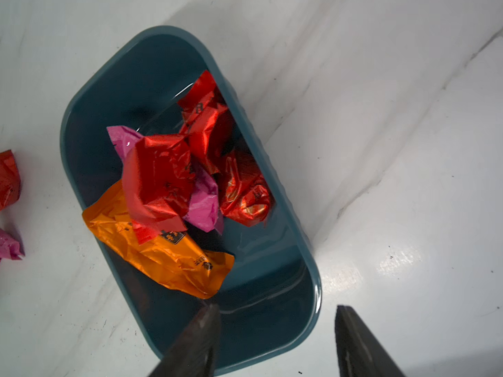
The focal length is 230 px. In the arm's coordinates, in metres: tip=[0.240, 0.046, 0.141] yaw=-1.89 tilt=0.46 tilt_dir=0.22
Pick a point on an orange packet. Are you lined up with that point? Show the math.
Orange packet: pixel (188, 269)
Going straight down, the gripper lands at: (302, 262)
Error right in the image ≈ -0.109 m
Error up in the image ≈ -0.030 m
Image right, in the arm's axes = (cos(yaw), sin(yaw)) = (cos(-1.89), sin(-1.89)) = (-0.314, -0.949)
Image up, in the arm's axes = (-sin(yaw), cos(yaw)) = (0.949, -0.314)
Move = error right × image right + error up × image up = -0.109 × (-0.314, -0.949) + (-0.030) × (0.949, -0.314) = (0.006, 0.113) m
Goal = tip + move = (0.240, 0.046) + (0.006, 0.113) = (0.246, 0.159) m
Length of the move = √(0.006² + 0.113²) = 0.113 m
Lined up (within 0.02 m)? 0.113 ≥ 0.02, so no
